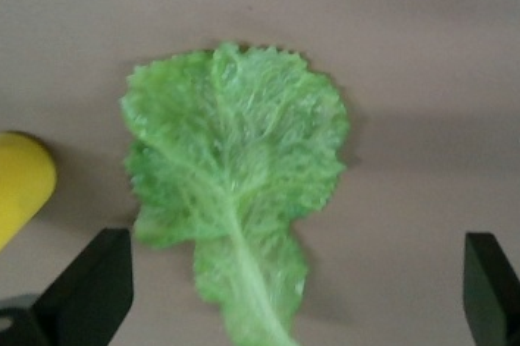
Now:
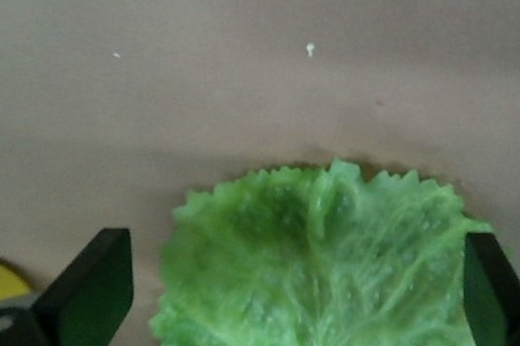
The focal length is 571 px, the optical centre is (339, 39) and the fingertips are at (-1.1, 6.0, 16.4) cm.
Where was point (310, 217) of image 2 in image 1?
[212, 79]
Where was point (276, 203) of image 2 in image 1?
[191, 73]
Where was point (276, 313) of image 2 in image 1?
[197, 139]
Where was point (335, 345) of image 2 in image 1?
[237, 157]
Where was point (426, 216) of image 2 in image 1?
[285, 73]
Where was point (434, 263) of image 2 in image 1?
[292, 102]
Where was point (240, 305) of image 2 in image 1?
[173, 133]
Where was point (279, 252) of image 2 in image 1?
[195, 102]
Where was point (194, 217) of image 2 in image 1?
[140, 82]
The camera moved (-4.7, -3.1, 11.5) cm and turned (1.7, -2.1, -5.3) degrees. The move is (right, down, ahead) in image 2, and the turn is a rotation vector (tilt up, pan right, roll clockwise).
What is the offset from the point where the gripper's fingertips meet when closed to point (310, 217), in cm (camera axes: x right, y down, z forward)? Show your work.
In image 1: (212, 79)
Lens distortion: small
Without the rotation = (212, 79) rotated by (-1.7, 2.1, 5.3) degrees = (230, 85)
Disparity in y = 85 - 217 = -132 px
Pixels from centre = 85 - 39 = 46 px
Depth = (focal length * move down - pixels from centre * move ahead) / disparity = (571 * (-3.1) - 46 * 11.5) / (-132) = (-1770.1 - 529) / (-132) = -2299.1 / (-132) = 17.4 cm
Right of the camera = (x - centre x) * depth / focal length = (310 - 339) * 17.4 / 571 = -0.9 cm
Down from the camera = (y - centre y) * depth / focal length = (217 - 39) * 17.4 / 571 = 5.4 cm
Offset = (right, down, depth) - fingertips = (-0.9, 5.4, 17.4) - (-1.1, 6.0, 16.4) = (0.2, -0.6, 1.0) cm
Would closing now pinch that exact spot? maybe
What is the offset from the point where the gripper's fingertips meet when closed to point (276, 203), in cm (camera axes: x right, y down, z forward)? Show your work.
In image 1: (191, 73)
Lens distortion: small
Without the rotation = (191, 73) rotated by (-1.7, 2.1, 5.3) degrees = (210, 77)
Disparity in y = 77 - 203 = -126 px
Pixels from centre = 77 - 39 = 38 px
Depth = (focal length * move down - pixels from centre * move ahead) / disparity = (571 * (-3.1) - 38 * 11.5) / (-126) = (-1770.1 - 437) / (-126) = -2207.1 / (-126) = 17.5 cm
Right of the camera = (x - centre x) * depth / focal length = (276 - 339) * 17.5 / 571 = -1.9 cm
Down from the camera = (y - centre y) * depth / focal length = (203 - 39) * 17.5 / 571 = 5.0 cm
Offset = (right, down, depth) - fingertips = (-1.9, 5.0, 17.5) - (-1.1, 6.0, 16.4) = (-0.8, -1.0, 1.1) cm
Would closing now pinch that exact spot? maybe
